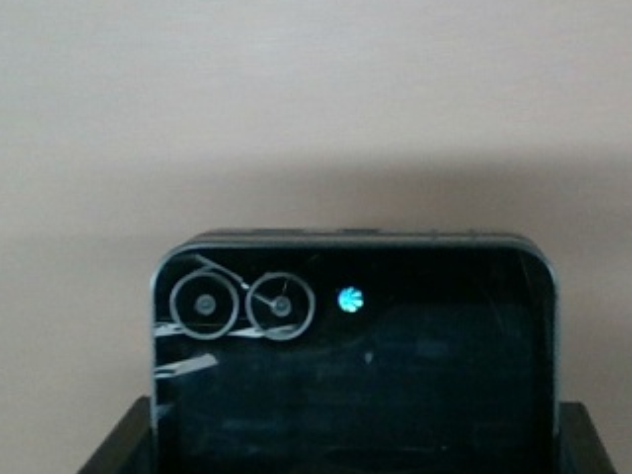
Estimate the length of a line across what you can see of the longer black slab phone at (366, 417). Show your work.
True span ≈ 7.0 cm
Endpoints: (155, 417), (555, 417)
Span in the image = 555 − 155 = 400 px
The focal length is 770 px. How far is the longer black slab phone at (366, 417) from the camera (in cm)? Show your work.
Depth = focal length × true span / span in the image = 770 × 7.0 / 400 = 13.5 cm
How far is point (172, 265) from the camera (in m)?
0.133
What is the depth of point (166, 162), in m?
0.222
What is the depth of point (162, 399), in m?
0.133
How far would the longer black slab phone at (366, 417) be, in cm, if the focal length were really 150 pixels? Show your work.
Depth = focal length × true span / span in the image = 150 × 7.0 / 400 = 2.6 cm
